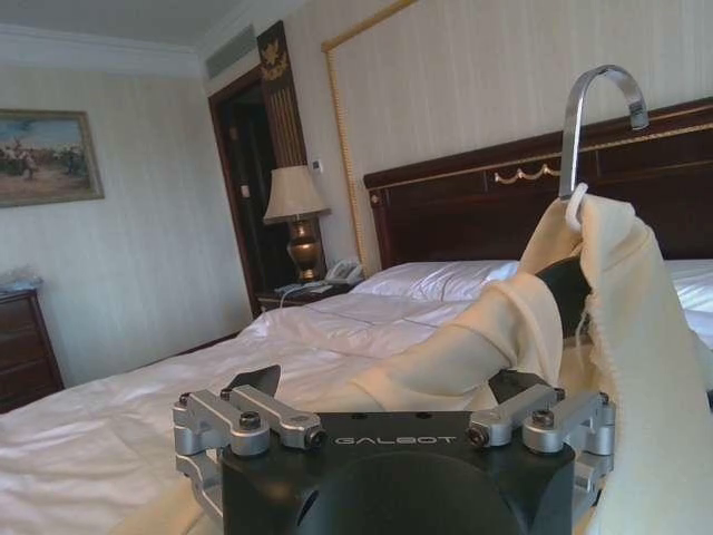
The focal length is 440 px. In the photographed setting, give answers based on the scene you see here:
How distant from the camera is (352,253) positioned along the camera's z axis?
2845mm

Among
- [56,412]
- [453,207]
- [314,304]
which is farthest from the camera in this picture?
[453,207]

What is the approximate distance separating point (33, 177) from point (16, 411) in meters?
2.214

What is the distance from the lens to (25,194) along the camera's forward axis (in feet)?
9.417

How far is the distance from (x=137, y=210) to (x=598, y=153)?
3.118m

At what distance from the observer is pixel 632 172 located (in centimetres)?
160.4

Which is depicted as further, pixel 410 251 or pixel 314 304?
pixel 410 251

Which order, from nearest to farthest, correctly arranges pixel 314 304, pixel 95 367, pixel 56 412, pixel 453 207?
pixel 56 412 < pixel 314 304 < pixel 453 207 < pixel 95 367

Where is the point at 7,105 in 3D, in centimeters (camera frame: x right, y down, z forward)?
(-226.8, -108.4, 281.1)

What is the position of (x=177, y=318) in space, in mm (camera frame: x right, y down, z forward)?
(-1477, 368, 3574)

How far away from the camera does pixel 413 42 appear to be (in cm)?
218.7

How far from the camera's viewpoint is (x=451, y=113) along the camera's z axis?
6.979 feet

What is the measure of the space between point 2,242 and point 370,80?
99.77 inches

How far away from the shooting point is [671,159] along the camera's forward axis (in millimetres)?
1511

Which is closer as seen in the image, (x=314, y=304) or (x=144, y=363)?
(x=314, y=304)

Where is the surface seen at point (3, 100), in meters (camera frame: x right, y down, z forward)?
(-2.278, -1.107, 2.797)

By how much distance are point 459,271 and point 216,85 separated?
8.974 feet

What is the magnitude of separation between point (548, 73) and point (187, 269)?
2979 millimetres

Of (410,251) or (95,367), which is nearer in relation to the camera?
(410,251)

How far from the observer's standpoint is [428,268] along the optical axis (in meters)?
2.155

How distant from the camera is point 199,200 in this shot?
370.3 cm

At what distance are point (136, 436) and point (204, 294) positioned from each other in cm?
283.3

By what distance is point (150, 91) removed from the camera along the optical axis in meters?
3.419
